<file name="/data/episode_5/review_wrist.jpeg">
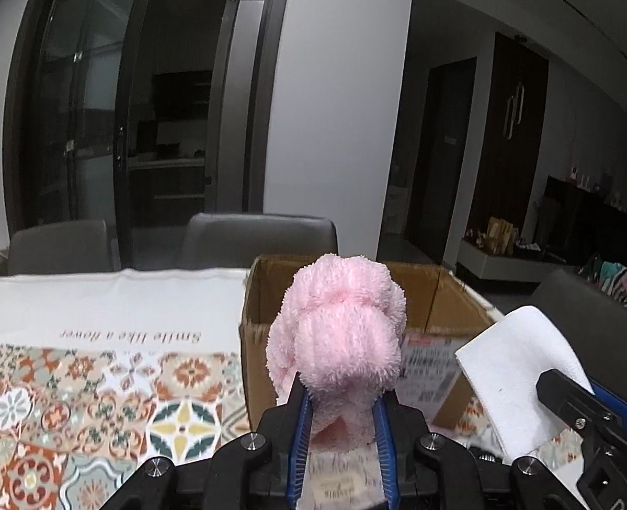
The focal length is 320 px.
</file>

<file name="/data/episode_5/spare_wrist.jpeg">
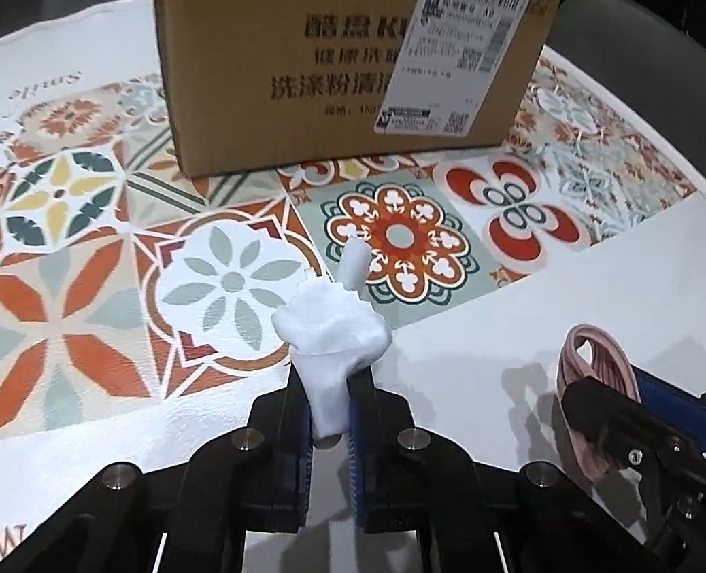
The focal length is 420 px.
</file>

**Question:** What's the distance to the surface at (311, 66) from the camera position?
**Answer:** 19 cm

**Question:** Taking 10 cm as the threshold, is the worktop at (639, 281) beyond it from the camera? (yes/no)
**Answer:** yes

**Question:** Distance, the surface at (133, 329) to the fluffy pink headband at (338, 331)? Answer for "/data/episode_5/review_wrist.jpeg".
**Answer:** 49 cm

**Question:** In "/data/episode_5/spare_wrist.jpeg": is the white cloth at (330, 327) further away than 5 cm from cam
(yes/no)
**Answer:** yes

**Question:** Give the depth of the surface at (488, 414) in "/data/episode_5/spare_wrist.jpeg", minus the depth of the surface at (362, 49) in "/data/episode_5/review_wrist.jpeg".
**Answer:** -109 cm

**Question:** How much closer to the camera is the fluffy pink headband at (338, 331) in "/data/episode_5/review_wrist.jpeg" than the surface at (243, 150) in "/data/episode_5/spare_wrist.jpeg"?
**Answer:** 13 cm

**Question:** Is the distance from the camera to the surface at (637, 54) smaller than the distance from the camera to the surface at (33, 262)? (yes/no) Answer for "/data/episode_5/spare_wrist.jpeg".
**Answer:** no

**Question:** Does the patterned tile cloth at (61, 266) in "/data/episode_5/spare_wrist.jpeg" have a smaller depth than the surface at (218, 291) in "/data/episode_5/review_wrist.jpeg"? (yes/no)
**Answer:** yes

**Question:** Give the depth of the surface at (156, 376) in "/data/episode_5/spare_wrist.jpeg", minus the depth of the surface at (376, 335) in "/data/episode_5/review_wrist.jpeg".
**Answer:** 6 cm

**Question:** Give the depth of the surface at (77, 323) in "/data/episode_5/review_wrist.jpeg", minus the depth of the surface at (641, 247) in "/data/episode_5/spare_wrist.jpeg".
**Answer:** 20 cm

